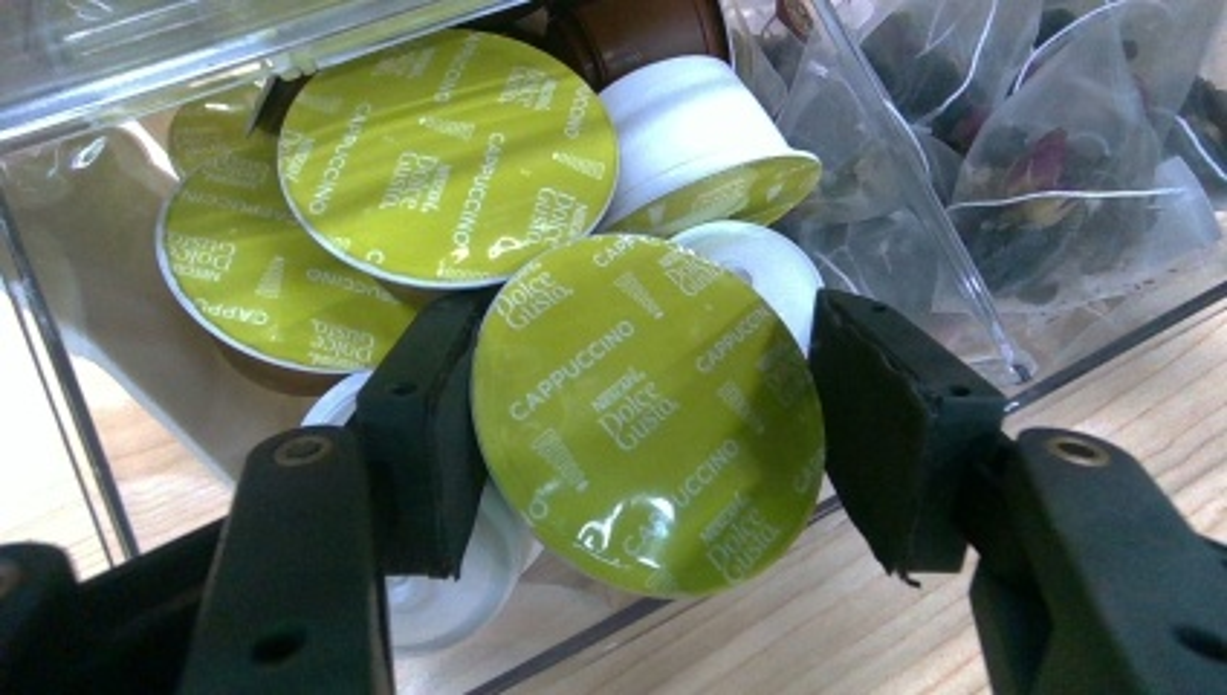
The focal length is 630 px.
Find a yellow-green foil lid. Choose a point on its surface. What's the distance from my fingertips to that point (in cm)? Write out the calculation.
Where the fingertips would meet: pixel (641, 320), depth ≈ 10.8 cm
Yellow-green foil lid: pixel (649, 412), depth ≈ 7.6 cm
Ahead = object depth - fingertip depth = 7.6 - 10.8 = -3.2 cm
Right of the fingertips ≈ 0.0 cm
Down from the fingertips ≈ 1.2 cm
Total distance = √(ahead² + right² + down²) = √((-3.2)² + 0.0² + 1.2²) = 3.4 cm
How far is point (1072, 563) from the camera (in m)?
0.053
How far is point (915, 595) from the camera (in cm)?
15.5
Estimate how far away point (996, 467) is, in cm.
7.1
